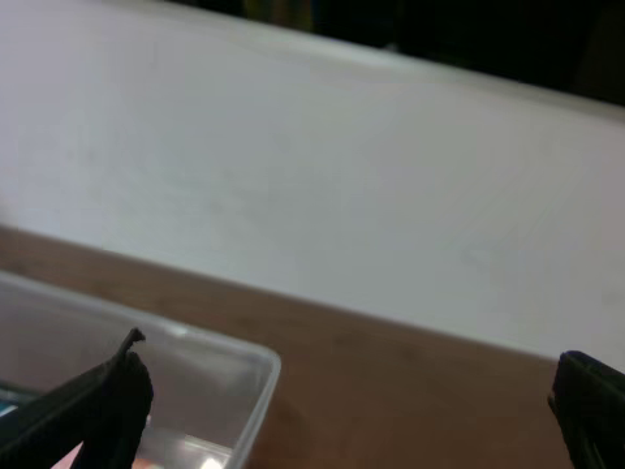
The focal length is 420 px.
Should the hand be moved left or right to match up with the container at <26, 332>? left
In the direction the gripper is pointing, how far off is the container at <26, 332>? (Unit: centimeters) 20.4 cm
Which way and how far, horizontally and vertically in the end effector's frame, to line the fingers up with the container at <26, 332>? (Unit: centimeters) left by 26.4 cm / down by 14.6 cm
